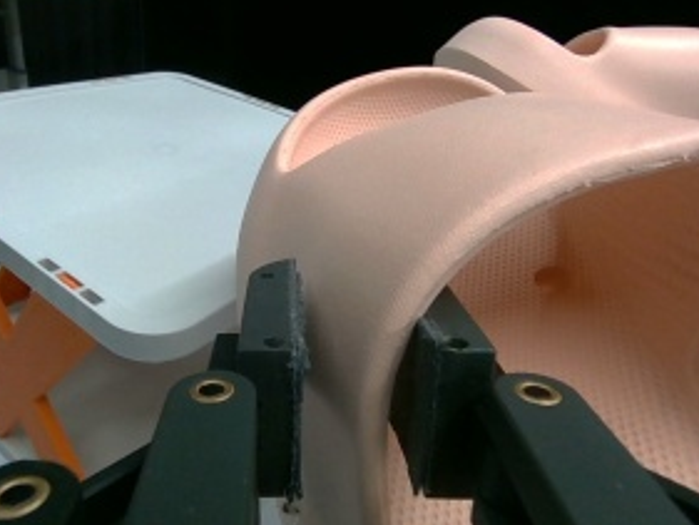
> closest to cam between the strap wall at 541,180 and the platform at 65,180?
strap wall
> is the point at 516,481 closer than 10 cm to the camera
yep
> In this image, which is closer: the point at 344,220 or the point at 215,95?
point at 344,220
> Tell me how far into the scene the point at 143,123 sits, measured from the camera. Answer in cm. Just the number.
34.0
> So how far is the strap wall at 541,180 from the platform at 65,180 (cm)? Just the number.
24.2
